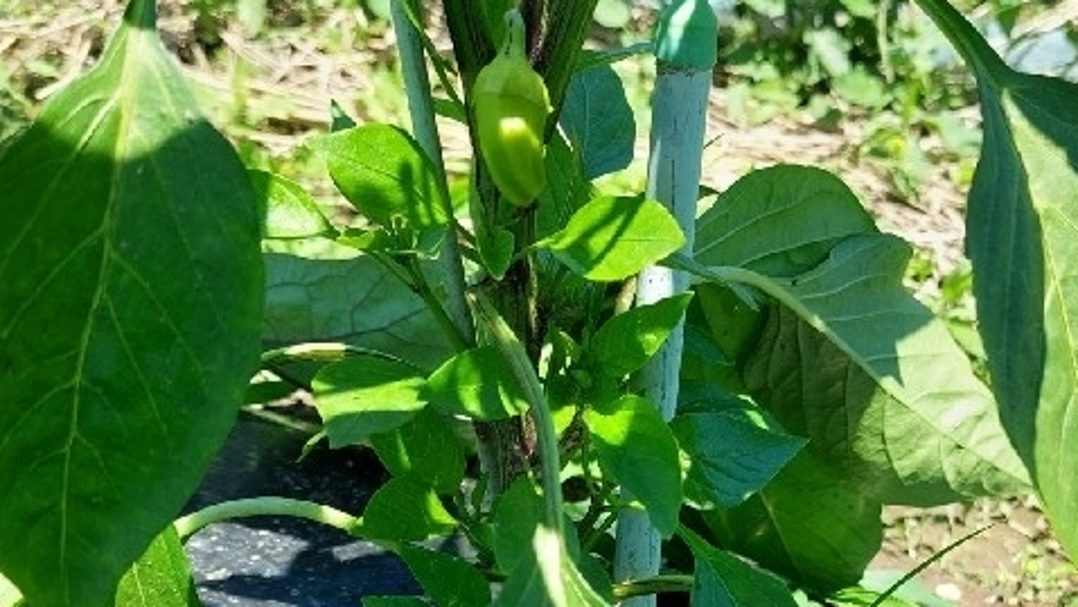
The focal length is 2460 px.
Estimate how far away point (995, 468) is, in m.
0.779
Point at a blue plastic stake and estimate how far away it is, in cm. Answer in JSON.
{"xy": [682, 201], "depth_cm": 77.2}
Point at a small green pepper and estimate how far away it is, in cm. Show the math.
Position in the image: (513, 118)
Edges: (508, 12), (517, 204)
Size in the image = sqrt((517 - 508)^2 + (204 - 12)^2) = 192 px
Physical size: about 4.9 cm
Depth = focal length * physical size / size in the image = 2460 * 4.9 / 192 = 62.8 cm
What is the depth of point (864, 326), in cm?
75.5
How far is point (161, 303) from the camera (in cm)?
56.9
